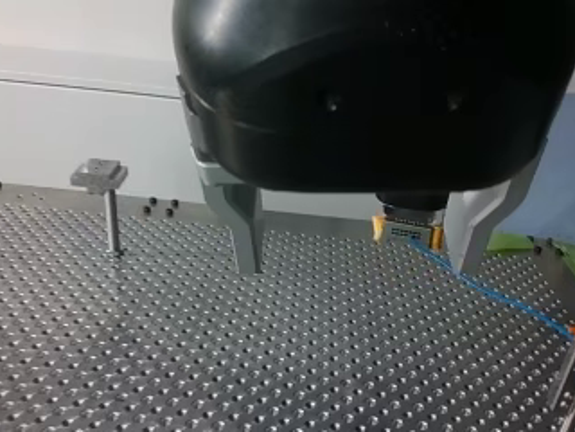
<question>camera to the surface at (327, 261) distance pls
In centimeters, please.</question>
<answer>65.8 cm</answer>
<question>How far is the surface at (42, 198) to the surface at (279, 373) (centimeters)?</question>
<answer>44.9 cm</answer>
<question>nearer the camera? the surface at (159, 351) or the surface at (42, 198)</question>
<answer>The surface at (159, 351)</answer>
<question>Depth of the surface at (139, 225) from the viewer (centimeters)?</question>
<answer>70.3 cm</answer>
